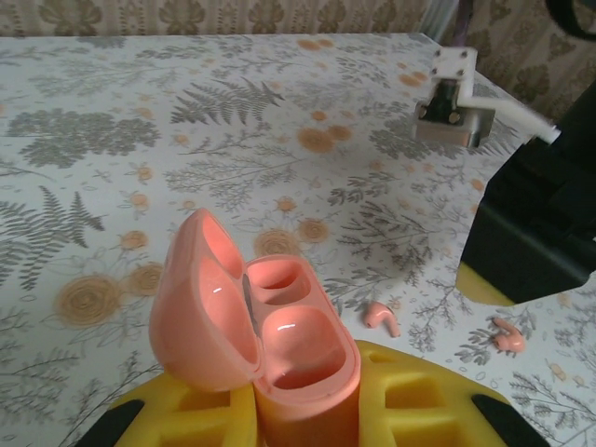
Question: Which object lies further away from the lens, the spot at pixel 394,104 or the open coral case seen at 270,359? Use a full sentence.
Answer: Of the spot at pixel 394,104 and the open coral case seen at 270,359, the one farther from the camera is the spot at pixel 394,104.

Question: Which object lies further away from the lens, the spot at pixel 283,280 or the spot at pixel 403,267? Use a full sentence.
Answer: Of the spot at pixel 283,280 and the spot at pixel 403,267, the one farther from the camera is the spot at pixel 403,267.

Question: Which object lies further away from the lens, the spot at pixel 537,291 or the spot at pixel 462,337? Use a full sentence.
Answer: Of the spot at pixel 537,291 and the spot at pixel 462,337, the one farther from the camera is the spot at pixel 462,337.

